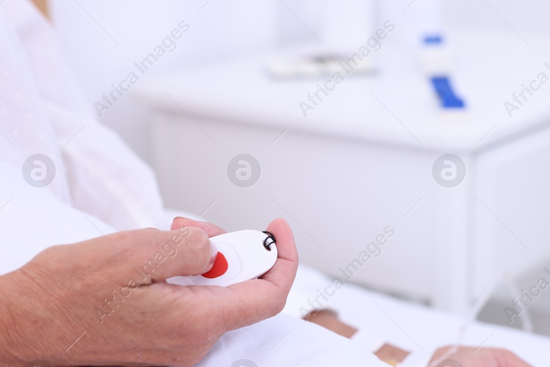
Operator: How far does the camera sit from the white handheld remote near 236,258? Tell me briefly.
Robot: The z-distance from the camera to the white handheld remote near 236,258 is 24.5 in.
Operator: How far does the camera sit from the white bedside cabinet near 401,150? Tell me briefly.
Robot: The z-distance from the camera to the white bedside cabinet near 401,150 is 37.0 in.
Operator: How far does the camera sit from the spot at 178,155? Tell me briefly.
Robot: The z-distance from the camera to the spot at 178,155 is 43.7 in.
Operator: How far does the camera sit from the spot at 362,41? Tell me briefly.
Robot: The z-distance from the camera to the spot at 362,41 is 48.2 in.
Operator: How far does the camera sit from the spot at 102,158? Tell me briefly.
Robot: The z-distance from the camera to the spot at 102,158 is 33.6 in.
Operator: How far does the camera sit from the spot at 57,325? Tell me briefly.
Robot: The z-distance from the camera to the spot at 57,325 is 23.2 in.
